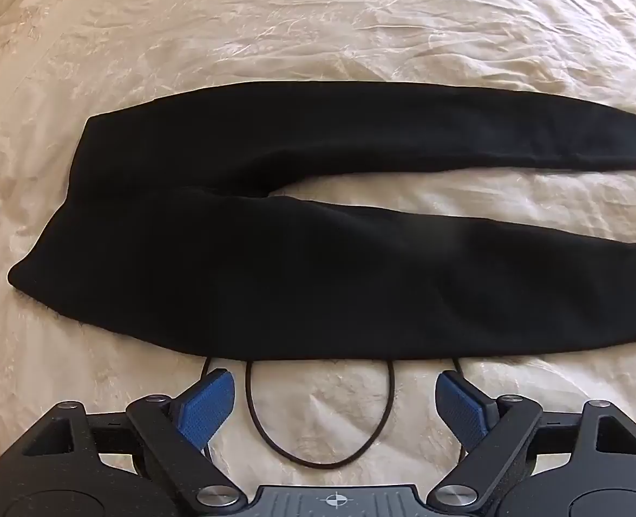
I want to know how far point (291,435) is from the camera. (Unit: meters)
Roughly 0.29 m

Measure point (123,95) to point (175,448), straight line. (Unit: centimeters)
Roughly 61 cm

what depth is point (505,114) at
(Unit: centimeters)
Roughly 44 cm

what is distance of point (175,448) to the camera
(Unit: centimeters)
Roughly 7 cm

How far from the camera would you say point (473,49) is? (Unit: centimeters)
Roughly 50 cm

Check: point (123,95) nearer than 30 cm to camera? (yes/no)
No

